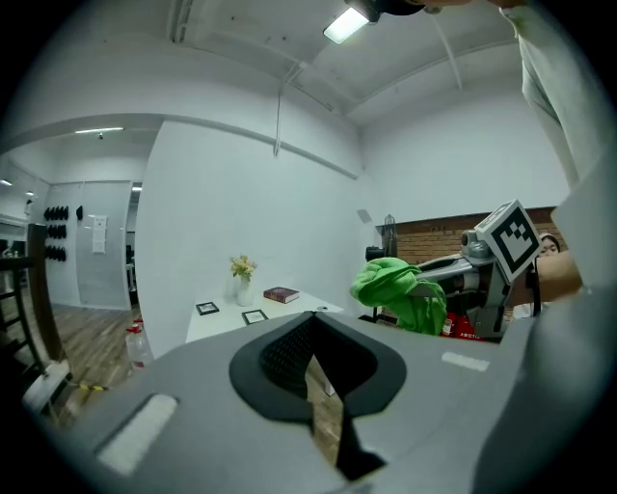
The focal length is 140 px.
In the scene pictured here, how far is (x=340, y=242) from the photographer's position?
5.627ft

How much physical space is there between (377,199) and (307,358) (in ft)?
7.113

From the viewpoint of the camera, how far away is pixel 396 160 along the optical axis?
165.0 cm

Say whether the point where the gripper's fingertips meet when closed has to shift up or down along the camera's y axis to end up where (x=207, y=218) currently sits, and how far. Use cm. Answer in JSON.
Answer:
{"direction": "up", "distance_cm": 24.4}

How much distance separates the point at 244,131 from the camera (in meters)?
1.007

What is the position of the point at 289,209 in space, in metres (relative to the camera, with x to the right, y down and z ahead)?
(-0.188, -0.328, 1.302)

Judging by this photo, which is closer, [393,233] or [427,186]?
[393,233]

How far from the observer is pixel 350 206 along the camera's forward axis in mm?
1859

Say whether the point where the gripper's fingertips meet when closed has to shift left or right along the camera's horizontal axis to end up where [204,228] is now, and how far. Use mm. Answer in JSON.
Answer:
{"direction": "left", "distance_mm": 741}

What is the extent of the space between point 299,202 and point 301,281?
75.8 centimetres

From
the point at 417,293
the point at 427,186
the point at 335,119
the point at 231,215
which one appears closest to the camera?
the point at 417,293

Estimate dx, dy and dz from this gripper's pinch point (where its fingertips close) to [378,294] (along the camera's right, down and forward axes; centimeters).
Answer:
(8.1, 1.1, 6.5)

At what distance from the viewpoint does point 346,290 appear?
69.30 inches

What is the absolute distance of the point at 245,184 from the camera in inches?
41.52

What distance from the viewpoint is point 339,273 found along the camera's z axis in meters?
1.684

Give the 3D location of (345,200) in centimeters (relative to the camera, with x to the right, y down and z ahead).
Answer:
(45.6, -58.6, 180.2)

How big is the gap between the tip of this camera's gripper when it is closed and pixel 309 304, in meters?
0.850

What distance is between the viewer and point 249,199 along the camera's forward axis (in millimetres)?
1077

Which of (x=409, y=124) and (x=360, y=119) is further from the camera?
(x=360, y=119)

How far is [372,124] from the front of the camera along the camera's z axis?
184.9 cm

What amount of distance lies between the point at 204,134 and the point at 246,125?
358 mm

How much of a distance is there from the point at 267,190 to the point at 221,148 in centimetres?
52.2

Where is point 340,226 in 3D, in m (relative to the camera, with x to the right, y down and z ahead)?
(0.369, -0.234, 1.724)

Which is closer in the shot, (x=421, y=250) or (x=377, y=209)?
(x=421, y=250)

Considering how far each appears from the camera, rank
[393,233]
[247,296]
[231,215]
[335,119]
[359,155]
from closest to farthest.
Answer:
1. [247,296]
2. [231,215]
3. [393,233]
4. [335,119]
5. [359,155]

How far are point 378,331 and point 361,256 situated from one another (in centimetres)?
200.8

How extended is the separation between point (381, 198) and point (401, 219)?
0.415 meters
